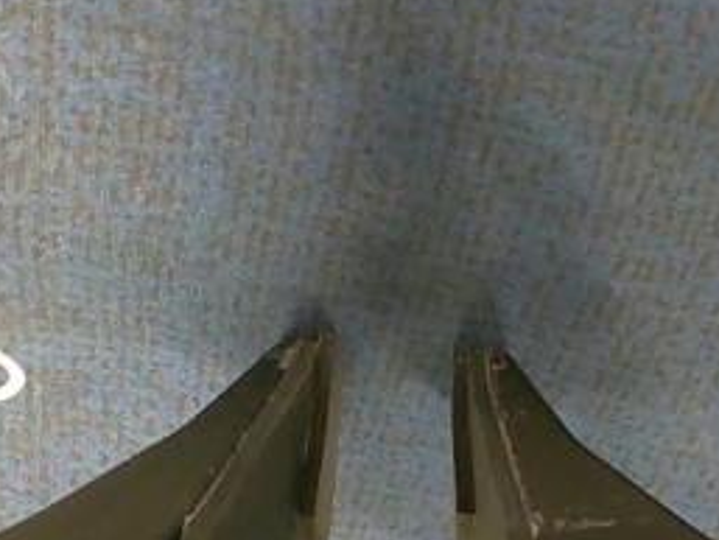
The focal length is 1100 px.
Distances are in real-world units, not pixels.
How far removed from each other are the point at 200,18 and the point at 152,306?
0.137ft

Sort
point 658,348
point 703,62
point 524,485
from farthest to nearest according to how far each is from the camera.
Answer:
1. point 658,348
2. point 703,62
3. point 524,485

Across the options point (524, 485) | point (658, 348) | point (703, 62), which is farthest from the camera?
point (658, 348)

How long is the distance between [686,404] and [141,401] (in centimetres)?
7.6

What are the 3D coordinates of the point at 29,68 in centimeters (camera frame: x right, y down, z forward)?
(-3.7, -2.3, 12.6)

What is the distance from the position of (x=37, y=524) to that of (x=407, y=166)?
2.45 inches

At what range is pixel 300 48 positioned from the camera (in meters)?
0.123

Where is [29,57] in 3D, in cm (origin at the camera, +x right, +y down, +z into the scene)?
(-3.7, -2.4, 12.5)

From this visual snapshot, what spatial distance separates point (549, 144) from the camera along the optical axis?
0.128 metres

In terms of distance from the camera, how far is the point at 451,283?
14.1 cm

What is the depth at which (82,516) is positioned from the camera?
8.9 cm

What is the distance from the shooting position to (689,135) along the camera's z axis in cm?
12.7

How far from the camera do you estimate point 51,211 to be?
0.138 metres

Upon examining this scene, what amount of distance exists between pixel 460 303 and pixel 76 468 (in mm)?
63

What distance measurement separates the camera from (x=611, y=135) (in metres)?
0.127

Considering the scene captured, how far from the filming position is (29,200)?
137mm

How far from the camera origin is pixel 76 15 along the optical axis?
12.2 centimetres

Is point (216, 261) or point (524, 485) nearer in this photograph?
point (524, 485)

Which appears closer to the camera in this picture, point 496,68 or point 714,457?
point 496,68

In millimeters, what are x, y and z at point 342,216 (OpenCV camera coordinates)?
(-2, -7, 136)

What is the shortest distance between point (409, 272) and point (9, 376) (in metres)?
0.058

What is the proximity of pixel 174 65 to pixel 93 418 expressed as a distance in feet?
0.188
